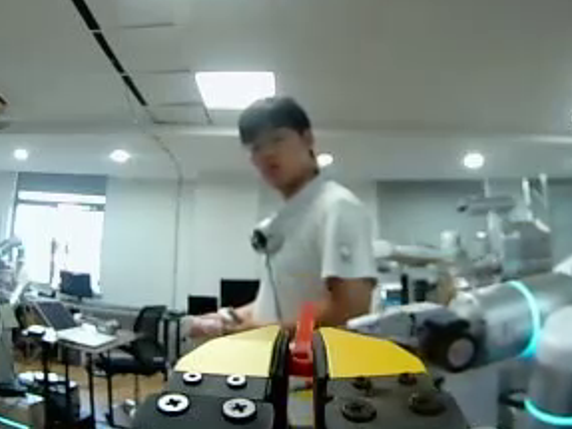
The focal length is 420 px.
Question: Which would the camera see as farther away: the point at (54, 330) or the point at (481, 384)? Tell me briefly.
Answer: Looks like the point at (54, 330).

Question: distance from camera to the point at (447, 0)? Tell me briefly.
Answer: It's about 2.08 metres away.

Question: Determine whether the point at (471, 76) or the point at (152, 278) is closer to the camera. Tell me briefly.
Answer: The point at (471, 76), it seems.

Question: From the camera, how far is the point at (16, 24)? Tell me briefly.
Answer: Depth: 2.16 metres.

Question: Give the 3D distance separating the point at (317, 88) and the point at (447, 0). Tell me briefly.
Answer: It comes to 1.35 metres.

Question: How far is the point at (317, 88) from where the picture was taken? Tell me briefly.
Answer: It's roughly 3.22 metres from the lens.

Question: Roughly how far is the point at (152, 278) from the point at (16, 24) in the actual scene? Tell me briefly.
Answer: Estimated: 3.51 metres.

